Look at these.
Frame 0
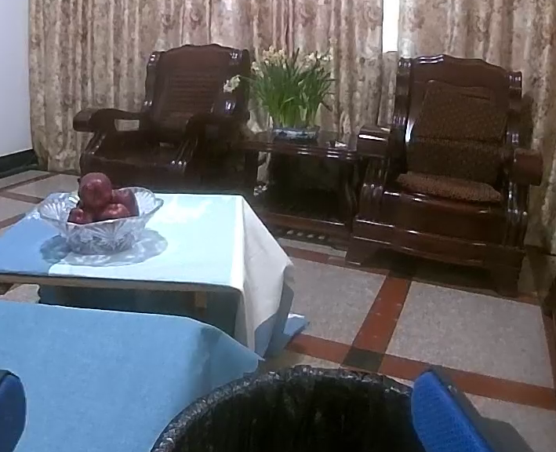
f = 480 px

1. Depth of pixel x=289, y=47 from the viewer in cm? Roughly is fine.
284 centimetres.
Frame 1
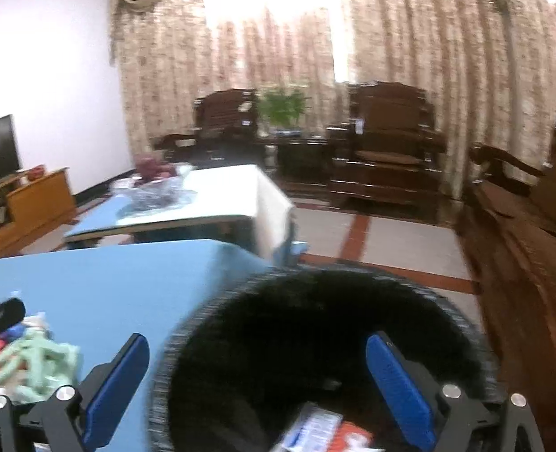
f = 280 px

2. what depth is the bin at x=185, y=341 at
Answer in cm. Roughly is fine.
25 centimetres.
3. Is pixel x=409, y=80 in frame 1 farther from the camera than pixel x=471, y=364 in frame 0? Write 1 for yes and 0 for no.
1
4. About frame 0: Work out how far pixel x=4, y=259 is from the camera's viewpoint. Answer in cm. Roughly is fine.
88 centimetres.
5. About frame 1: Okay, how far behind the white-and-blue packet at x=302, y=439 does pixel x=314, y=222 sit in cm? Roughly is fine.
148 centimetres.
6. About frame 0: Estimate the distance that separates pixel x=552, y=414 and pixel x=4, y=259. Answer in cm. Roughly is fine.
152 centimetres.
